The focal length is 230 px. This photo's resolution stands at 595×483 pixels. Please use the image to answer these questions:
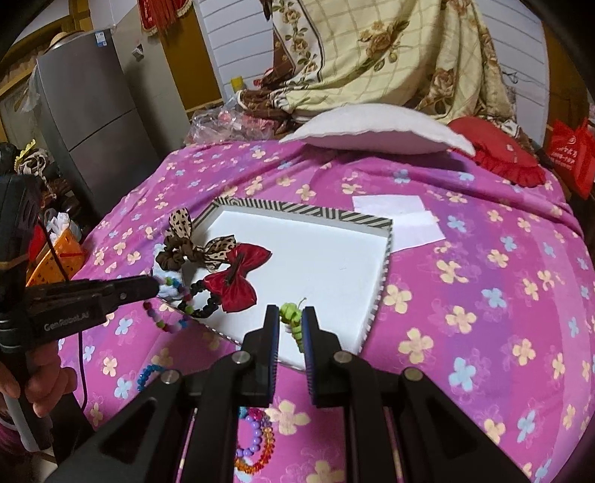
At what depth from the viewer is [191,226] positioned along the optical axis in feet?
1.178

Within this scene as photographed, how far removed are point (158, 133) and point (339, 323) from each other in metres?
1.950

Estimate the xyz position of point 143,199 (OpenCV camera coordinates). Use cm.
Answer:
(-49.9, -14.6, 62.3)

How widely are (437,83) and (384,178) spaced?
56.6 centimetres

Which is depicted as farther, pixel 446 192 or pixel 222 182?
pixel 222 182

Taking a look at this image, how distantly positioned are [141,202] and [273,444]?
28.97 inches

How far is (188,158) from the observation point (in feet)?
2.490

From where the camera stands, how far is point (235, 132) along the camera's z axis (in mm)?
889

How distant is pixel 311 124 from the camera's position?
1.556ft

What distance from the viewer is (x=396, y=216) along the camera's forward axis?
354 millimetres

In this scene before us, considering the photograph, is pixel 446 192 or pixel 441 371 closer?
pixel 441 371

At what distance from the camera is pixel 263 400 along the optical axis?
0.060 meters

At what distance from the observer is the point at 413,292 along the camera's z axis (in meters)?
0.262

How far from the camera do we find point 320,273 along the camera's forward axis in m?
0.307

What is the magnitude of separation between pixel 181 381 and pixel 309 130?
50.0cm

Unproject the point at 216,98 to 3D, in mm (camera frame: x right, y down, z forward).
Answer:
(-467, -867, 1118)

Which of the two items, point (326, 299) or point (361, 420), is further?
point (326, 299)

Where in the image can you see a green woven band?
(293, 323)
